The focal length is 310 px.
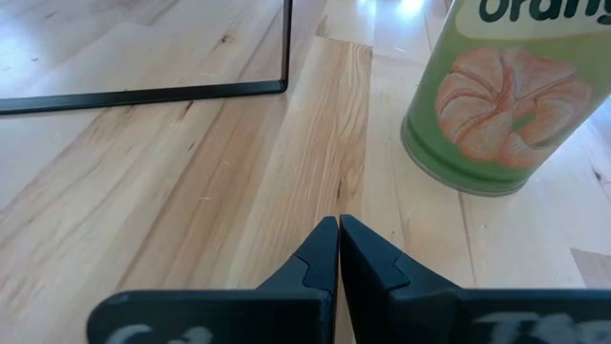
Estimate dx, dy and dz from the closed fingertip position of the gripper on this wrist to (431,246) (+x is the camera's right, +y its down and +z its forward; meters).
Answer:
(0.038, 0.009, 0.012)

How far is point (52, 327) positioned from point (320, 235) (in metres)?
0.084

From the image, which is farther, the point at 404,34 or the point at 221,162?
the point at 404,34

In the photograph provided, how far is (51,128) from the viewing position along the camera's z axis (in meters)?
0.143

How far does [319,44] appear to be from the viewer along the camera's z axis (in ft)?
0.729

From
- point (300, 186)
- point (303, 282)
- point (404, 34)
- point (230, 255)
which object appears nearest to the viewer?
point (303, 282)

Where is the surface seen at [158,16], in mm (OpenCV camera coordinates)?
(-110, -116, 225)

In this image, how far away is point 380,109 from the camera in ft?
0.582

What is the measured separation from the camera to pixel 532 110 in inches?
4.35

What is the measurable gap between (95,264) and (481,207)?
0.503 feet

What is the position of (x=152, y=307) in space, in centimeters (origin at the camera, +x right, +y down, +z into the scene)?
(-1.8, 1.5, 3.6)

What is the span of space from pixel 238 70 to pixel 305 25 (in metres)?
0.084

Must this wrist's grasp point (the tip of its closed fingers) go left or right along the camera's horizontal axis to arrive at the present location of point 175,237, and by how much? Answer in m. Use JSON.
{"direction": "left", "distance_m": 0.059}

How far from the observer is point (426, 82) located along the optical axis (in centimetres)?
13.6

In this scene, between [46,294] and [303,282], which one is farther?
[46,294]

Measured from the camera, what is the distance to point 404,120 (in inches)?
6.35

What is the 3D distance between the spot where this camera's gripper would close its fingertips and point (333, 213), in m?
0.018

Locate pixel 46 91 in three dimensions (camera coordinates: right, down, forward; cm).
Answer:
(-13.6, -4.4, 15.9)

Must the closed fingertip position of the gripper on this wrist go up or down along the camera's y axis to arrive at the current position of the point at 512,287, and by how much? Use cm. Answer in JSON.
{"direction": "down", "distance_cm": 2.2}

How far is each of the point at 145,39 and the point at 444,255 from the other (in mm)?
217

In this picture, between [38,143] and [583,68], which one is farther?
[38,143]

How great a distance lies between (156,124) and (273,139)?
0.058 m

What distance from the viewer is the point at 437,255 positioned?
4.68 inches

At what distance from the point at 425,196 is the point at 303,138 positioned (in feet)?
0.210

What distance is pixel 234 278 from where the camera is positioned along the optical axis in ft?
0.346

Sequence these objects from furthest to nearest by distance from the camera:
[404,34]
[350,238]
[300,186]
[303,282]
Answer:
1. [404,34]
2. [300,186]
3. [350,238]
4. [303,282]

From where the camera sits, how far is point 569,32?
91 millimetres
